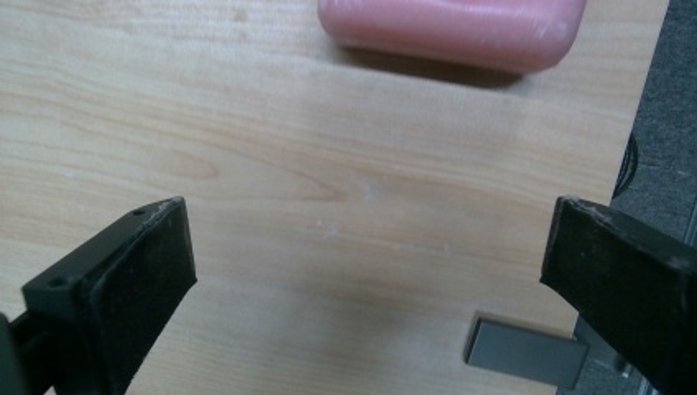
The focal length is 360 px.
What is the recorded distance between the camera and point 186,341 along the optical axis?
0.502 feet

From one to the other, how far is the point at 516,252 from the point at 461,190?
0.033 m

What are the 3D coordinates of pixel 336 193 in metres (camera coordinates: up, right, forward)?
(0.001, -0.005, 0.139)

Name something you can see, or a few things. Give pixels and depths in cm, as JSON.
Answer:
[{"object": "pink soap bar", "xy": [452, 28], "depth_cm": 10.1}]

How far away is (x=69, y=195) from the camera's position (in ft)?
0.478

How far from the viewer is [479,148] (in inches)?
5.23

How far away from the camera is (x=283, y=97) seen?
13.5 cm

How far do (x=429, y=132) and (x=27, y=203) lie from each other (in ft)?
0.547

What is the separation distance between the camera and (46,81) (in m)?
0.139

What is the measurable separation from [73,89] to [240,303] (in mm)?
108

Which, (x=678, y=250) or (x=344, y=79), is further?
(x=344, y=79)

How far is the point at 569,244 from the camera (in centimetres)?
8.5

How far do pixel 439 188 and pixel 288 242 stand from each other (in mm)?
63

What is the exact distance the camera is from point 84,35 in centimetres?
13.6

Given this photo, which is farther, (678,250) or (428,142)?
(428,142)

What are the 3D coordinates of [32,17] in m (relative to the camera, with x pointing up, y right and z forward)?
(0.069, -0.120, 0.136)

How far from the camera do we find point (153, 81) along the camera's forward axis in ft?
0.448
